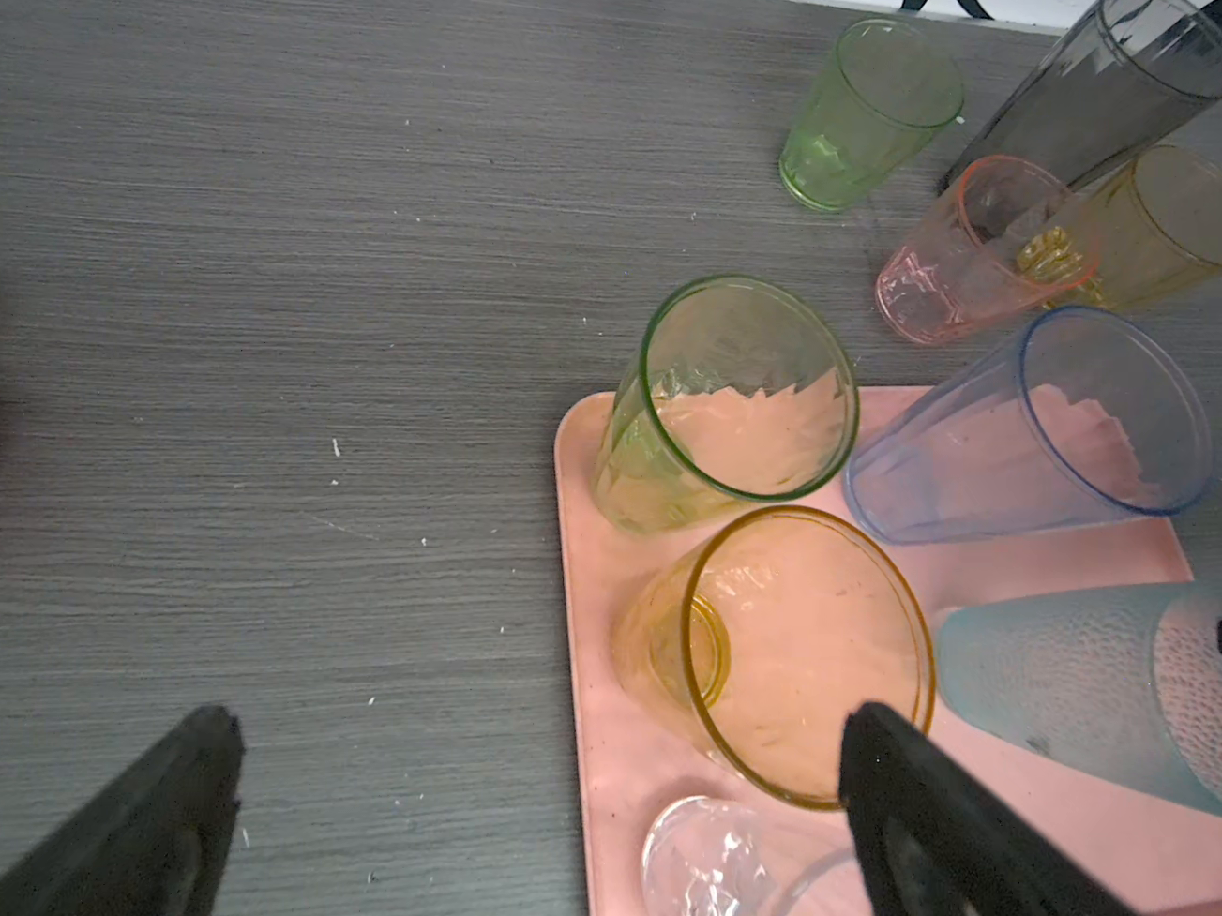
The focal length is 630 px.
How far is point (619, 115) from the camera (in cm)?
46.3
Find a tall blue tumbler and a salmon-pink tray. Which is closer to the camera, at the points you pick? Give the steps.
Tall blue tumbler: at (1078, 372), depth ≈ 27.7 cm
Salmon-pink tray: at (1216, 876), depth ≈ 32.1 cm
Comparison: 27.7 < 32.1
Closer: tall blue tumbler
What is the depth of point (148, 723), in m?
0.284
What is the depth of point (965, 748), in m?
0.327
